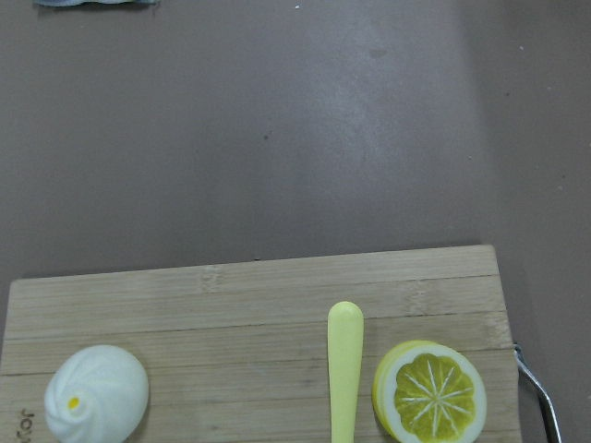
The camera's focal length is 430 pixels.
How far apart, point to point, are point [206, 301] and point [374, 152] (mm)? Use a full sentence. A straight line from point [206, 301] to point [374, 152] would be 162 mm long.
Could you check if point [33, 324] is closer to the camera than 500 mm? Yep
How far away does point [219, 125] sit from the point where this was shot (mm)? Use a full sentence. The distance from the camera to point [219, 125] comes out to 338 mm.
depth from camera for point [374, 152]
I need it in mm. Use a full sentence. The depth of point [374, 152] is 320 mm.
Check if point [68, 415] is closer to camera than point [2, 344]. Yep
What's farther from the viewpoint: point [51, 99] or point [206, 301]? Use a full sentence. Seen from the camera, of point [51, 99] and point [206, 301] the further one is point [51, 99].
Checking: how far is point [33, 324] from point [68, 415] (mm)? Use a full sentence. Point [33, 324] and point [68, 415] are 85 mm apart.
